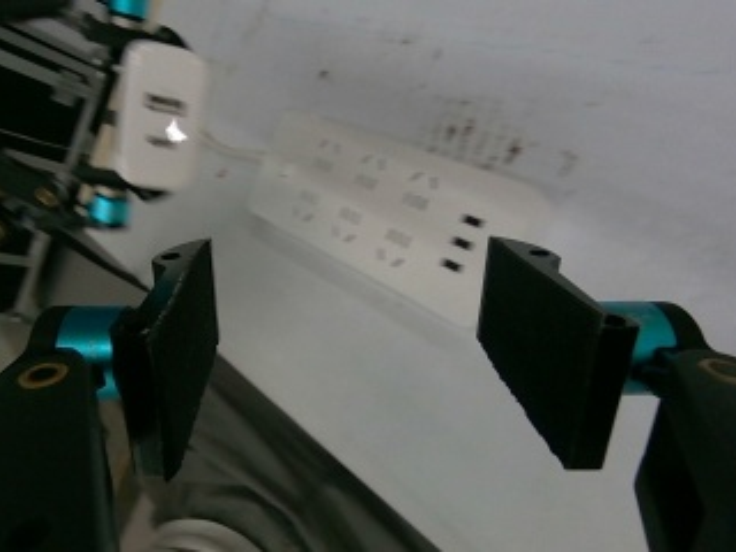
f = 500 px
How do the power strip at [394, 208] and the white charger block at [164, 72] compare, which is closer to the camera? the white charger block
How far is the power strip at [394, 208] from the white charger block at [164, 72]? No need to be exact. 18 centimetres
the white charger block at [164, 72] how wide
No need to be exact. 3 centimetres
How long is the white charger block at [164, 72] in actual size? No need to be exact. 5 centimetres
